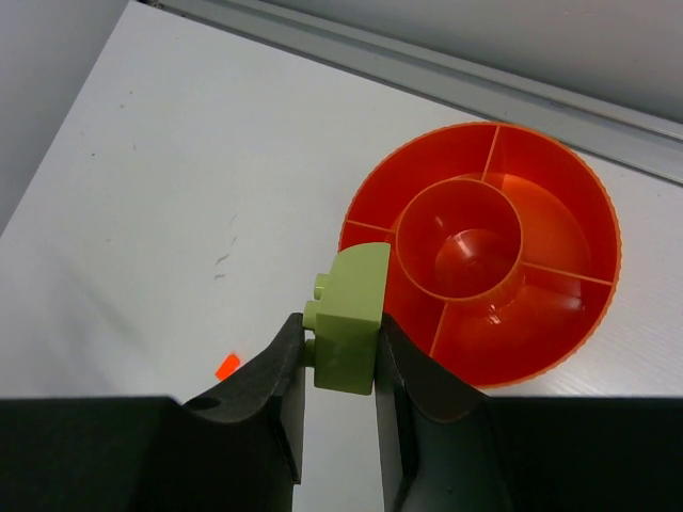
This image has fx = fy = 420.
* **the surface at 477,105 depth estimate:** 35 centimetres
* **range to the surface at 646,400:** 3 centimetres
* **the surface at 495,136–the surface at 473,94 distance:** 15 centimetres
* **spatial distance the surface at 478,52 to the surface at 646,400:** 39 centimetres
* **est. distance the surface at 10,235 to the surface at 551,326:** 65 centimetres
